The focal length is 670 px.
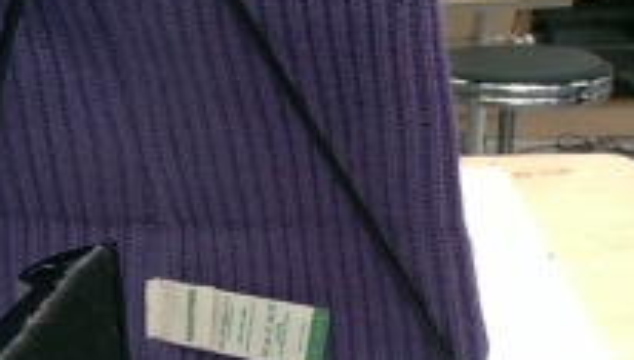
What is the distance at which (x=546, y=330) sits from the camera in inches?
9.92

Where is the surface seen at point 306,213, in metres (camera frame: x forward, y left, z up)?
(0.205, 0.003, -0.011)

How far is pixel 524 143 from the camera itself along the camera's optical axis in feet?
8.29

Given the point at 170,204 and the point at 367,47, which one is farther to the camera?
the point at 170,204

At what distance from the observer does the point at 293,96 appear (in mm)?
191

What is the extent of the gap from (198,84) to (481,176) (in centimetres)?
26.0

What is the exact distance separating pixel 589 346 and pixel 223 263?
0.456 feet

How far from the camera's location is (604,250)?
1.149 ft

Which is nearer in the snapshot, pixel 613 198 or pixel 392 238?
pixel 392 238

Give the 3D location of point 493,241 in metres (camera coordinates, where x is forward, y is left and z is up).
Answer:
(0.329, -0.088, -0.031)

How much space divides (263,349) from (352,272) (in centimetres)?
3.8

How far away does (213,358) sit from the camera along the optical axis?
0.21 meters

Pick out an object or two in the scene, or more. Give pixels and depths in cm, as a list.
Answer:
- beanie [136, 115]: 20.1 cm

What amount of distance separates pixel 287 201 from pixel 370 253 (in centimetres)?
3.0

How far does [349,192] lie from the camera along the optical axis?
0.20 m

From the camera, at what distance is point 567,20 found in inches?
97.34

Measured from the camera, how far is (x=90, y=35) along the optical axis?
0.637ft

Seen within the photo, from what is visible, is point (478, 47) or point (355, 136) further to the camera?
point (478, 47)
